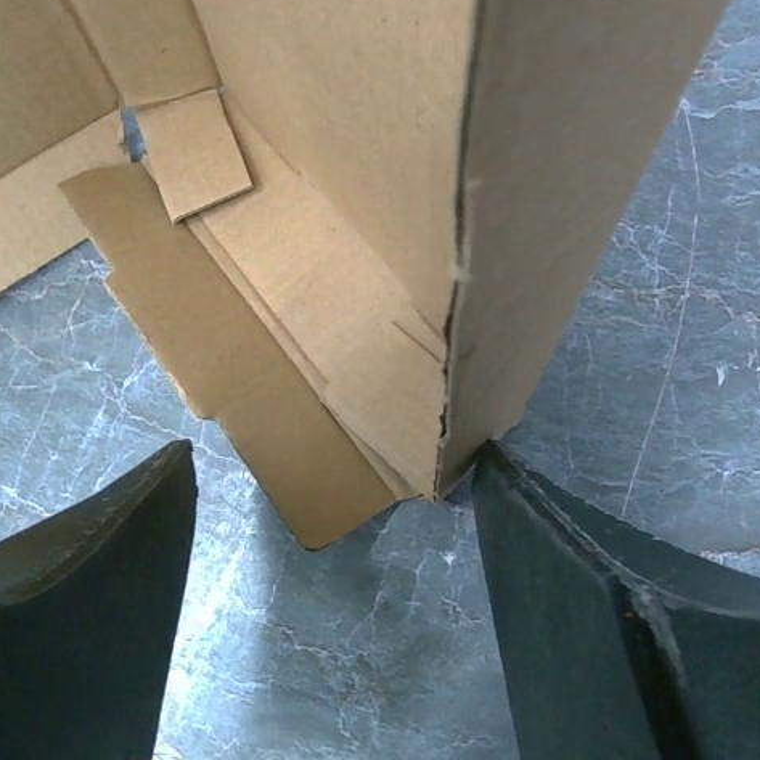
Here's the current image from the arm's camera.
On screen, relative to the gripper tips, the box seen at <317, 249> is higher.
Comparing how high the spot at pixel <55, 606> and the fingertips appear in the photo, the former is lower.
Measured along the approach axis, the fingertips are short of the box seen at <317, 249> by 54mm.
